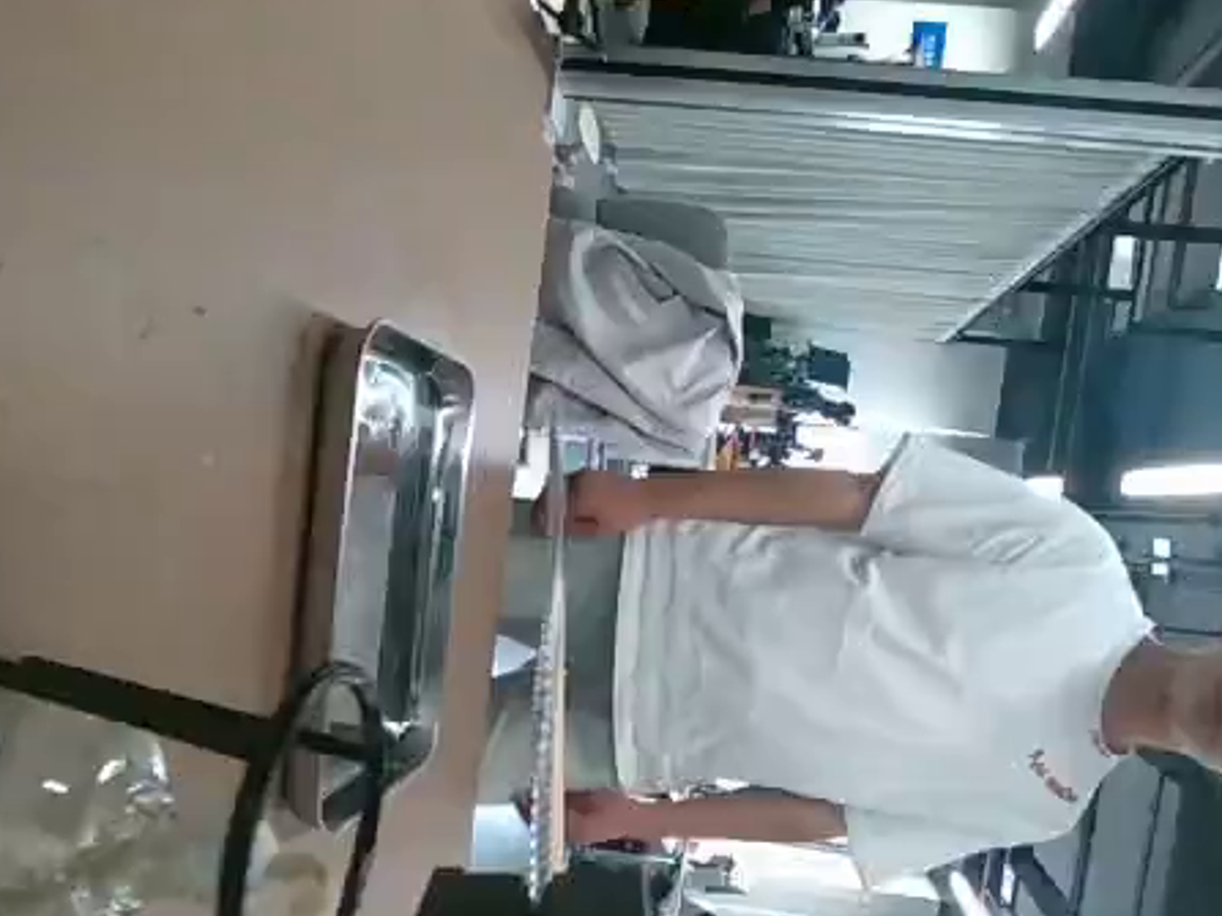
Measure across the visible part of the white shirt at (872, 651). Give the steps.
Actual size: about 59.2 cm
Endpoints: (626, 553), (1101, 742)
Size in pixels = sqrt((1101 - 626)^2 + (742 - 553)^2) = 511 px
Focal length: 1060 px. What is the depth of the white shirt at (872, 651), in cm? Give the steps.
Depth = focal length * actual size / size in pixels = 1060 * 59.2 / 511 = 122.8 cm
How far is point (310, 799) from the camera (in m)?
0.520
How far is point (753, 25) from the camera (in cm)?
504.3
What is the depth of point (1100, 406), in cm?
592.8
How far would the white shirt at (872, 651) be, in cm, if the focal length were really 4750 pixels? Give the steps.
Depth = focal length * actual size / size in pixels = 4750 * 59.2 / 511 = 550.3 cm
